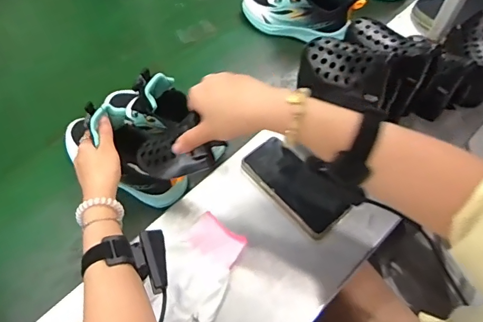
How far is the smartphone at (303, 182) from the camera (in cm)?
59.0
